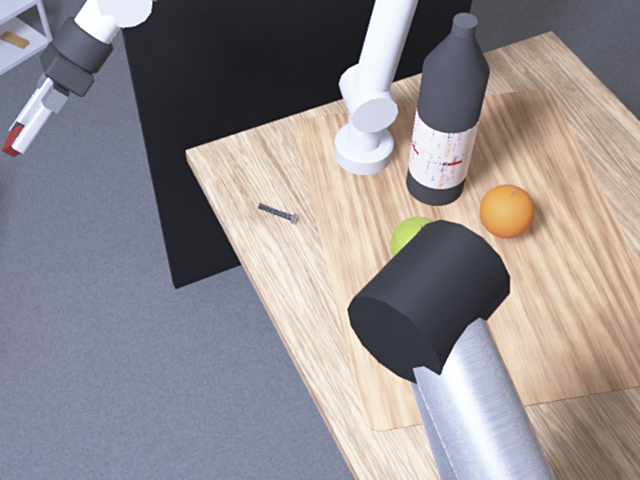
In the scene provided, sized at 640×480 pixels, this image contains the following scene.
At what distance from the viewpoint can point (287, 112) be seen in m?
1.802

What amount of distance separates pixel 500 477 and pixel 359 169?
0.740m

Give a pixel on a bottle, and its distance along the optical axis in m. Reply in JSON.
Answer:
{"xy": [447, 115], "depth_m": 1.165}

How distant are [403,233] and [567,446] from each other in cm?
34.6

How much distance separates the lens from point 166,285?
209.5cm

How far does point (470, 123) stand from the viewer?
1187 mm

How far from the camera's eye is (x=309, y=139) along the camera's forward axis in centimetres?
139.3

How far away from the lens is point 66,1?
2733 mm

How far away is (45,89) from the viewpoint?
1.194 metres

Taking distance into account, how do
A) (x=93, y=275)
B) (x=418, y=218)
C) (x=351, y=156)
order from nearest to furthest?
(x=418, y=218) < (x=351, y=156) < (x=93, y=275)

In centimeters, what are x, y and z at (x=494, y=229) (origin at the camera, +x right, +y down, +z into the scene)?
(24.8, -1.5, 124.5)

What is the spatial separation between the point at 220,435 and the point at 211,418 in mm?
45

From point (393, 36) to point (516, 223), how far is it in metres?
0.312

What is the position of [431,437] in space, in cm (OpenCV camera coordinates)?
(10.1, 17.9, 79.3)

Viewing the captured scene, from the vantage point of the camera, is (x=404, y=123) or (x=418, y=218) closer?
(x=418, y=218)

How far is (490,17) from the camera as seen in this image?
8.945ft

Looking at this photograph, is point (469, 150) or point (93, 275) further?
point (93, 275)

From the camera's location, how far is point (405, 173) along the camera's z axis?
1353 mm
